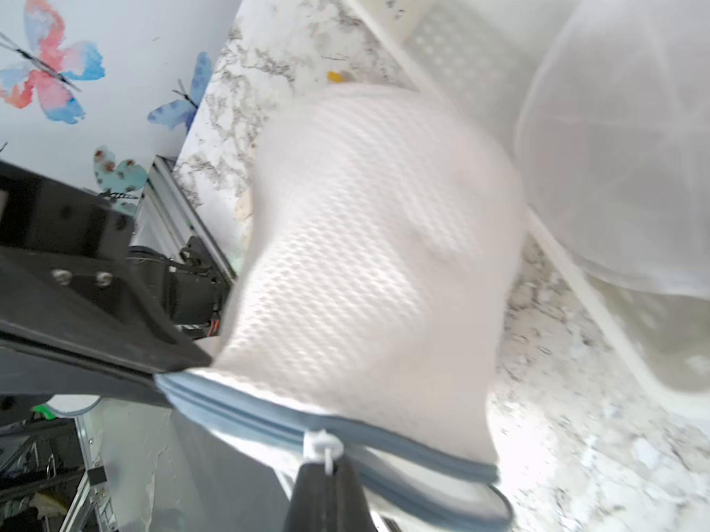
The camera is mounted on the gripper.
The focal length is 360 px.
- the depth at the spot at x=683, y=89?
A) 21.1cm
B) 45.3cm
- A
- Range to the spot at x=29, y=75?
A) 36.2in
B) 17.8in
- B
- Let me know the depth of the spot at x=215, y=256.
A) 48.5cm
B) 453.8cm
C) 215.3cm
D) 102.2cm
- A
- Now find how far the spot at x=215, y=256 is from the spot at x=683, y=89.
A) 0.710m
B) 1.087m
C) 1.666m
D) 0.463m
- D
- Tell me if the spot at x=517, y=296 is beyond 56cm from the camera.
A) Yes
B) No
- B
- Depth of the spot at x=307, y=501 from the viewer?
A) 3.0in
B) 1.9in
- A
